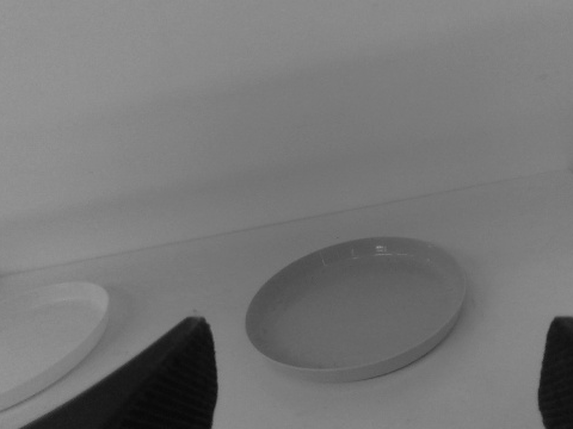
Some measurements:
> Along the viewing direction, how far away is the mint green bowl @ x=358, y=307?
456 mm.
